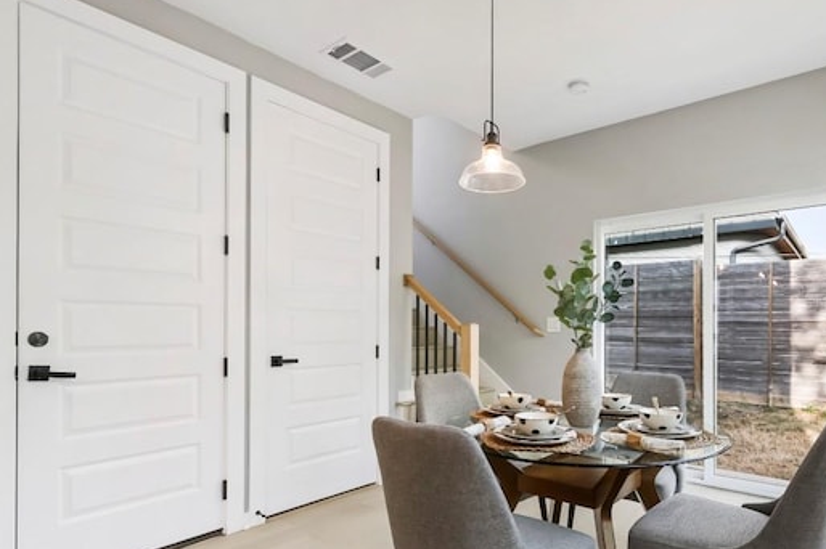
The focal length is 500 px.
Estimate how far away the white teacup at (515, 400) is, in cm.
230.3
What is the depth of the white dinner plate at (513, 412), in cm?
228.3
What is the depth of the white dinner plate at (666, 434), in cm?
177.6
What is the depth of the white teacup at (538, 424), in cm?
171.7
